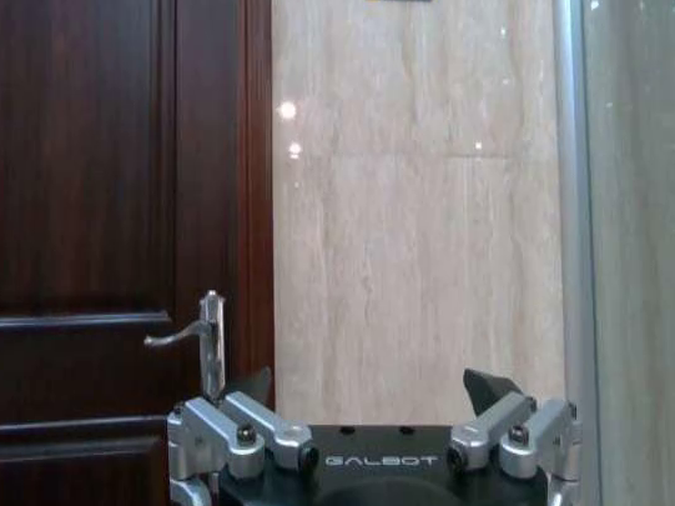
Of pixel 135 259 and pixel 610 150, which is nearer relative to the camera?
pixel 610 150

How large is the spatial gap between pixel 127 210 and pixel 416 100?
0.54 meters

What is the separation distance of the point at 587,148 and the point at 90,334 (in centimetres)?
91.3

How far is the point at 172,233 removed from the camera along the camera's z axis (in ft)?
2.47

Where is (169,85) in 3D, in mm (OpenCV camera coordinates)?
(-312, -233, 760)

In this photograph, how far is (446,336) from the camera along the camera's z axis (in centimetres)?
69.7

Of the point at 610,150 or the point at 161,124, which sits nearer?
the point at 610,150

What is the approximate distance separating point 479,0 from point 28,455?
1.01m

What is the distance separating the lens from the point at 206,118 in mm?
765

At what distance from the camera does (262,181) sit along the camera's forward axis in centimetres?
65.4

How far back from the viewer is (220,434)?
0.442ft

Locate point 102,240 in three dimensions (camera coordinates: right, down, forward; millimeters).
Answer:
(-424, -17, 745)

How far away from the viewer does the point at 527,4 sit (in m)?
0.72

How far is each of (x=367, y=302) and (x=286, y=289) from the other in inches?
5.38

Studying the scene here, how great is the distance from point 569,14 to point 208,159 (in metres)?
0.68

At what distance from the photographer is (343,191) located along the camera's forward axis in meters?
0.69

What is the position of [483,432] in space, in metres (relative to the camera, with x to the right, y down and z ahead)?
(0.048, 0.044, 0.131)

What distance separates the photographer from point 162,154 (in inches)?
29.76

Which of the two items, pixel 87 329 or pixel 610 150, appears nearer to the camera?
pixel 610 150

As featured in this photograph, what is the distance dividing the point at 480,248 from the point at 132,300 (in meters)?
0.63

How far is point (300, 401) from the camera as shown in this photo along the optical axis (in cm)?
67.2
